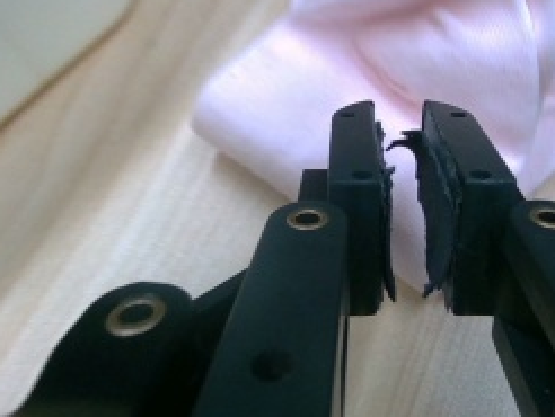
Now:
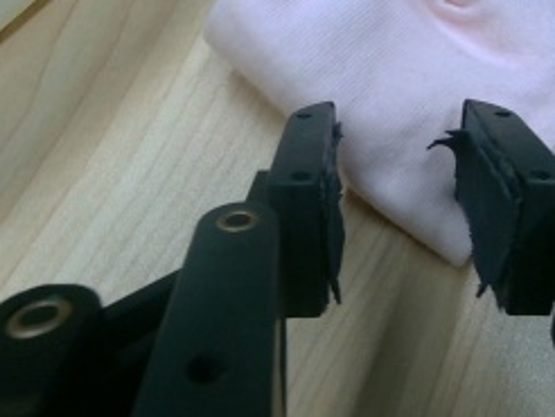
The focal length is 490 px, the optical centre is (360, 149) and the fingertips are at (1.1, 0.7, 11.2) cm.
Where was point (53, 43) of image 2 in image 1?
[59, 121]
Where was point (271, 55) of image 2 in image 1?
[250, 135]
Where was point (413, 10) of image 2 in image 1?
[371, 85]
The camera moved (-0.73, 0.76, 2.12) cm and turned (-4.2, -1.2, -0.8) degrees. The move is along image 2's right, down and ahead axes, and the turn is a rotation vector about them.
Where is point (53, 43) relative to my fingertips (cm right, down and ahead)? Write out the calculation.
In image 1: (59, 121)
Lens distortion: small
Without the rotation = (59, 121) rotated by (4.2, 1.2, 0.8) degrees = (72, 81)
Disparity in y = 81 − 43 = 38 px
Pixels from centre = 81 − 149 = -68 px
Depth = (focal length × move down − pixels from centre × move ahead) / disparity = (490 × 0.76 − (-68) × 2.12) / 38 = (372.4 − (-144.16)) / 38 = 516.56 / 38 = 13.6 cm
Right of the camera = (x − centre x) × depth / focal length = (53 − 360) × 13.6 / 490 = -8.5 cm
Down from the camera = (y − centre y) × depth / focal length = (43 − 149) × 13.6 / 490 = -2.9 cm
Offset = (right, down, depth) − fingertips = (-8.5, -2.9, 13.6) − (1.1, 0.7, 11.2) = (-9.6, -3.6, 2.4) cm
Would the fingertips close on that exact spot? no
